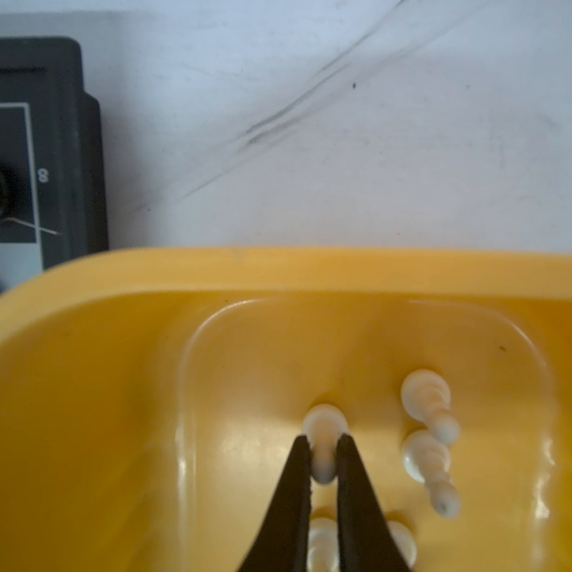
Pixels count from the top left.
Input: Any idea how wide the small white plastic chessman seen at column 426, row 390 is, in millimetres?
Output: 14 millimetres
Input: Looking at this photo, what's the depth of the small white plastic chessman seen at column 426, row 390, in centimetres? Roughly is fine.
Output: 10 centimetres
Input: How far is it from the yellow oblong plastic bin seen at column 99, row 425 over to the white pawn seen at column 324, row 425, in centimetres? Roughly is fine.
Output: 6 centimetres
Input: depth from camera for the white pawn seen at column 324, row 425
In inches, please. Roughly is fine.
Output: 4 inches
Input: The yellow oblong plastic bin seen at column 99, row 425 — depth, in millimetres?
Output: 87 millimetres
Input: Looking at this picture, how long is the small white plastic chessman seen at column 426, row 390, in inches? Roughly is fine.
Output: 1 inch
